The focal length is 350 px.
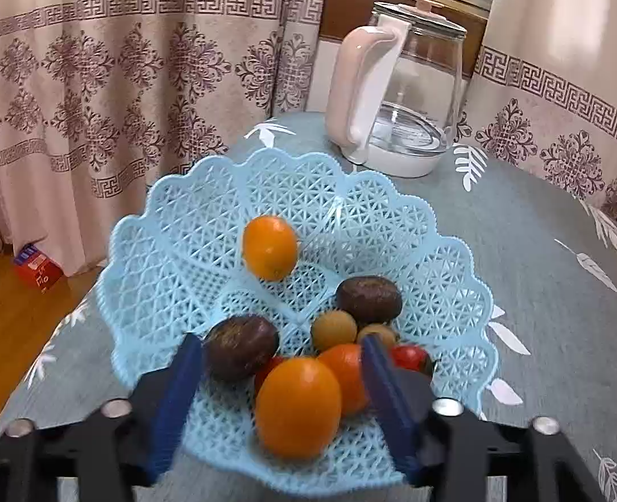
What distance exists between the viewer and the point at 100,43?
18.94 inches

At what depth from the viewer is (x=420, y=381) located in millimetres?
90

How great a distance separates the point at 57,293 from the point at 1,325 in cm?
25.3

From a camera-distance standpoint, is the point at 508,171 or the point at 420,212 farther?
the point at 508,171

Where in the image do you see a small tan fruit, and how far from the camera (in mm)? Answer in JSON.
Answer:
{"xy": [333, 329], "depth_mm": 189}

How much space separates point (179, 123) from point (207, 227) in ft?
1.578

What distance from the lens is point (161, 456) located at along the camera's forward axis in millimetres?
64

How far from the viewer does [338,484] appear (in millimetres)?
111

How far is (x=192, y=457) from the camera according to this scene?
13.8 cm

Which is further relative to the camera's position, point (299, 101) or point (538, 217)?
point (299, 101)

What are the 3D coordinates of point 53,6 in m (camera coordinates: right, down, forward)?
(-0.559, -0.562, 0.484)

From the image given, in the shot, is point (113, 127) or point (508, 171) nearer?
point (508, 171)

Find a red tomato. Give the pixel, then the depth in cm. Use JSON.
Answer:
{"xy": [413, 357], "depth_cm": 16.6}

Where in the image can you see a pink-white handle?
[360,84]

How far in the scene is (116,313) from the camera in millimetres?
139

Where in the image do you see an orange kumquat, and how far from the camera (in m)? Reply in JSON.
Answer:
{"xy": [270, 247], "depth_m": 0.211}

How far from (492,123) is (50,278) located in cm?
134.6

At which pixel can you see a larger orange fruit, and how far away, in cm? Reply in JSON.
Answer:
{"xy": [299, 406], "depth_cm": 12.8}

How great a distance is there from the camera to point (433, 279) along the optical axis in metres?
0.224

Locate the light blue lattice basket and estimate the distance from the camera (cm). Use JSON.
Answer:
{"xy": [180, 244], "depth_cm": 20.5}

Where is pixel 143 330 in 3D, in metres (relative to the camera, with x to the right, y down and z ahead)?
(-0.079, 0.039, 0.153)

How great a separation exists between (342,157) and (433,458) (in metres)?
0.370

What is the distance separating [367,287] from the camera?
212 millimetres
